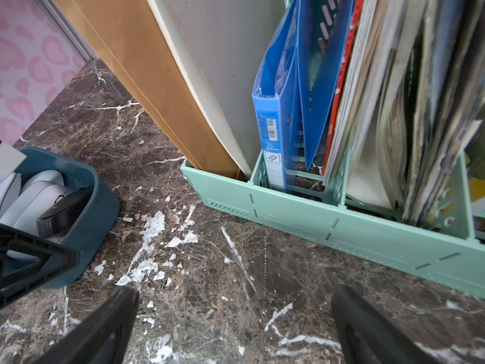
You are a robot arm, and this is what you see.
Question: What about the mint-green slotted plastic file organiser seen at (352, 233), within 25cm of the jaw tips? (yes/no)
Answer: Yes

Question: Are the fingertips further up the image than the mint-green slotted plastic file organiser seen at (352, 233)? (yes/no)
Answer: No

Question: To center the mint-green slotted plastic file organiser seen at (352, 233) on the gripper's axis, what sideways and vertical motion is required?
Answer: Right 11.0cm, down 3.4cm

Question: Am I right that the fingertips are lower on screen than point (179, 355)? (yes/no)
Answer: No

